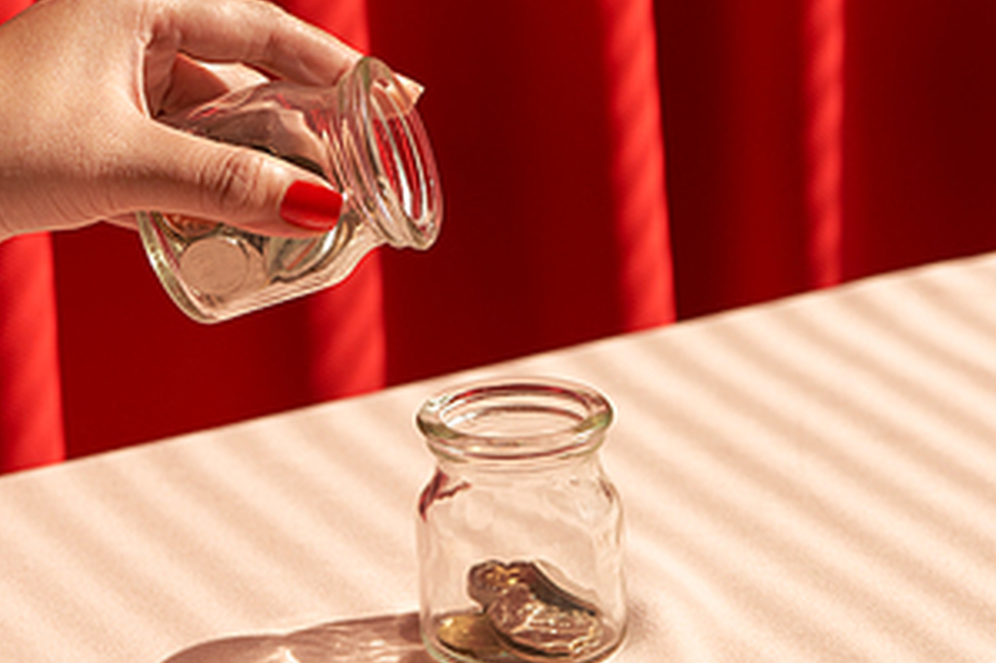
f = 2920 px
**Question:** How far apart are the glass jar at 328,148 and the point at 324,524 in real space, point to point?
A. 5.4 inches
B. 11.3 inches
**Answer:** A

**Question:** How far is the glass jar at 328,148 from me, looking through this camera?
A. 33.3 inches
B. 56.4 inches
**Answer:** A

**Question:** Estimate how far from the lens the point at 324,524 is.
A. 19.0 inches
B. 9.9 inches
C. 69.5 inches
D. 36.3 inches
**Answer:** D

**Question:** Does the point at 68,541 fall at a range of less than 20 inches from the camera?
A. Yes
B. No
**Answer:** B

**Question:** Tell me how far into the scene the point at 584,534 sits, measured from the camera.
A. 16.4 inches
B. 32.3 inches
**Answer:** B

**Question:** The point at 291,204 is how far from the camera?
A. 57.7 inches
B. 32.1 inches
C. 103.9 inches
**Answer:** B

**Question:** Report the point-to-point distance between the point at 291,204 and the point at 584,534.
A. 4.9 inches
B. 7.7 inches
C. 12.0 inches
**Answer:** A

